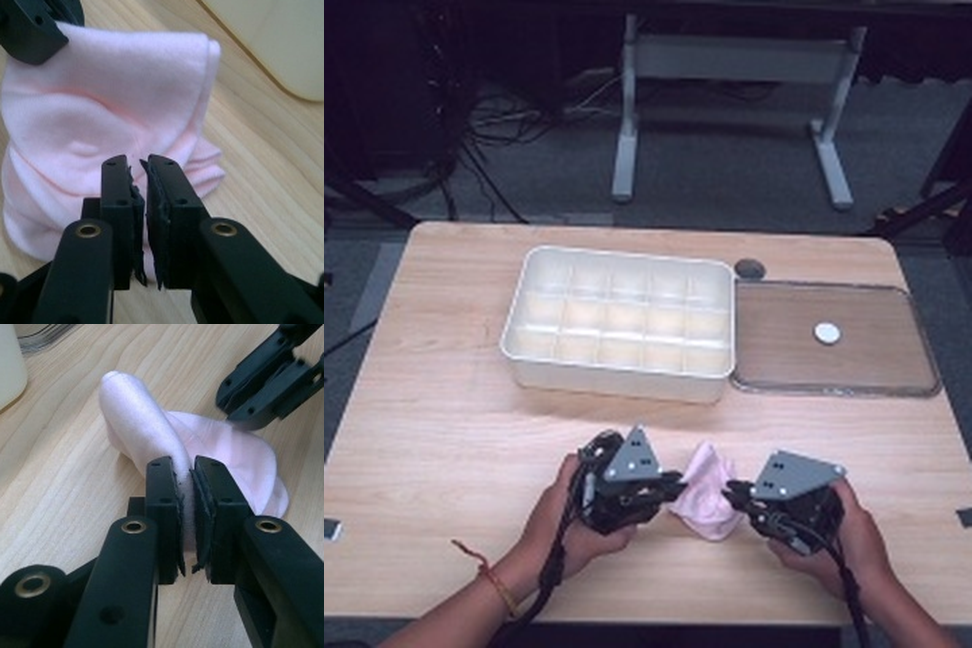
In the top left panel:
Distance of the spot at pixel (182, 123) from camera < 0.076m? No.
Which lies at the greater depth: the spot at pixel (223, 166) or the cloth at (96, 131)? The spot at pixel (223, 166).
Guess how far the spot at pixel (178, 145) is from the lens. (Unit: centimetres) 12.1cm.
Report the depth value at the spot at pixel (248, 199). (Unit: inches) 6.3in.
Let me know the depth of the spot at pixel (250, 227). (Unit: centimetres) 15.2cm.
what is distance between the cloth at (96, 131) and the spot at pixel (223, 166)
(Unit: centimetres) 8.3cm.
